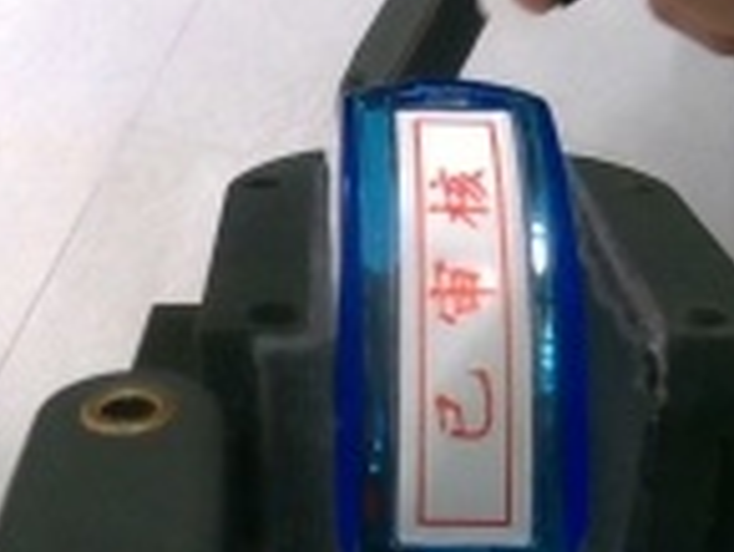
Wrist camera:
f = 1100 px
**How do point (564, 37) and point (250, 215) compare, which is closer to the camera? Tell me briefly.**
The nearer to the camera, of point (564, 37) and point (250, 215), is point (250, 215).

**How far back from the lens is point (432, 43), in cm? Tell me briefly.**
Point (432, 43) lies at roughly 19.8 cm from the camera.

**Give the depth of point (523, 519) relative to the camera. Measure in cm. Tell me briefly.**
The estimated depth of point (523, 519) from the camera is 9.8 cm.

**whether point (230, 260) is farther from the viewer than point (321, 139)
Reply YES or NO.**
NO

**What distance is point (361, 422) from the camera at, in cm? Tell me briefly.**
Relative to the camera, point (361, 422) sits at a depth of 9.9 cm.

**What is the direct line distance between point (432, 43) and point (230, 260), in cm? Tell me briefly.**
A straight line from point (432, 43) to point (230, 260) would be 11.1 cm long.

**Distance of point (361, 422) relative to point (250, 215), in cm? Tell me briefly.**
The vector from point (250, 215) to point (361, 422) has a length of 2.3 cm.

